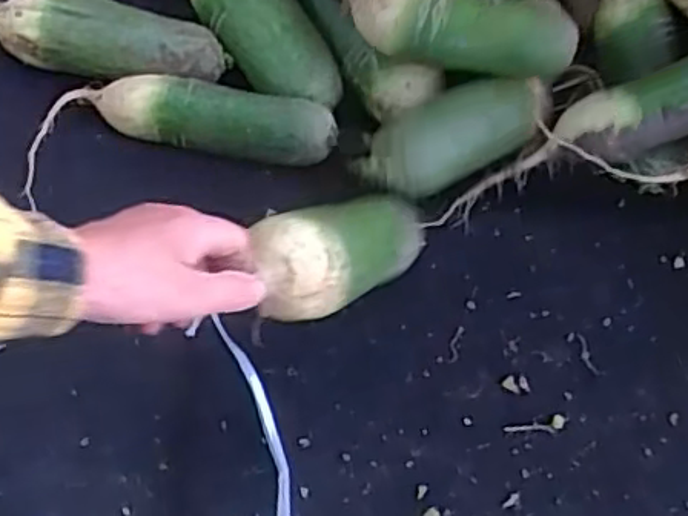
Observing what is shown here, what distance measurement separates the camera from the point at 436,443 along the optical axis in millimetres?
566

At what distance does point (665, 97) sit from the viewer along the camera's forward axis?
23.43 inches

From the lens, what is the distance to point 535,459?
563mm

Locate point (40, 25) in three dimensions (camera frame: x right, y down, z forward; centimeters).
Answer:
(-22.6, -17.4, 63.1)

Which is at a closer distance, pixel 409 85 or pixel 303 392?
pixel 303 392

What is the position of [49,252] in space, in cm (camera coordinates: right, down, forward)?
(-12.9, -0.2, 37.0)

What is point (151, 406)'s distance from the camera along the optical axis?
57.6cm

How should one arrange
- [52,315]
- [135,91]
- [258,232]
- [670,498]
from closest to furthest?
[52,315], [258,232], [670,498], [135,91]

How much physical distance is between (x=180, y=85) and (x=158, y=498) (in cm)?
29.7

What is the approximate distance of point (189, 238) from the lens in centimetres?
42.6

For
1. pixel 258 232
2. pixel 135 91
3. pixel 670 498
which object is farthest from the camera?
pixel 135 91

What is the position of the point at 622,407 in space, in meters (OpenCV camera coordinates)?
(0.186, 0.100, 0.579)

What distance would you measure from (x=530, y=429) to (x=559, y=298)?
96 mm

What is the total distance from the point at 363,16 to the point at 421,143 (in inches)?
4.01

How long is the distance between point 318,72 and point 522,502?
0.338 meters

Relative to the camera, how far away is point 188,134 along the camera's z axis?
0.628 m

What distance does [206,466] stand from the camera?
556 millimetres

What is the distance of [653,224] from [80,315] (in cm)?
43.1

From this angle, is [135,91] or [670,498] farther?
[135,91]

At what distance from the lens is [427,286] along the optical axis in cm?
60.5

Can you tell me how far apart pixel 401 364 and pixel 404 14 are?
242 millimetres

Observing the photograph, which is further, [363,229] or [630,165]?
[630,165]

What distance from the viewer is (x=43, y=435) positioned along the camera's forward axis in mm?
564
